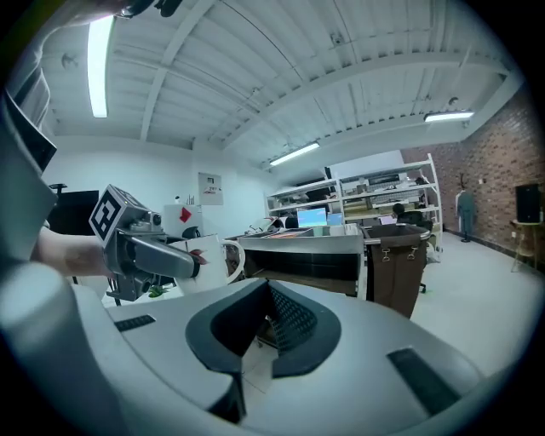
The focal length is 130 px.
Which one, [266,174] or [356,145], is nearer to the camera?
[356,145]

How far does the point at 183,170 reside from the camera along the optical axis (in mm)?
1944

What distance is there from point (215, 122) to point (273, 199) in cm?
230.7

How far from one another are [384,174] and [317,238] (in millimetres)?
2816

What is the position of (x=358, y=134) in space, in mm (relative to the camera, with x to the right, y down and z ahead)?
(1875, -1758, 2073)

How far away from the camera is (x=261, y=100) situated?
4.793ft

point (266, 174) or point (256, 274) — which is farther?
point (266, 174)

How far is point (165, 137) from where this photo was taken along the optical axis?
1.689 m

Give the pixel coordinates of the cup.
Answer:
(203, 264)

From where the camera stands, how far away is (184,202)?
1942 mm

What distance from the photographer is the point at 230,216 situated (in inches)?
96.65

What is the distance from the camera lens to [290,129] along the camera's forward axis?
7.285 feet

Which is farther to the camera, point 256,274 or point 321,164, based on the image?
point 321,164

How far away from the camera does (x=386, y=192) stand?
186.0cm

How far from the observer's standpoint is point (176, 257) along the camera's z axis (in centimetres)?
10.5

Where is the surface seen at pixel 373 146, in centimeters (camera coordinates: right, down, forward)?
(244.4, -167.2, 228.7)

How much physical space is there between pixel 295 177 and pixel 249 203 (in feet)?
5.875

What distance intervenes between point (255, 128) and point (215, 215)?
163.5 centimetres
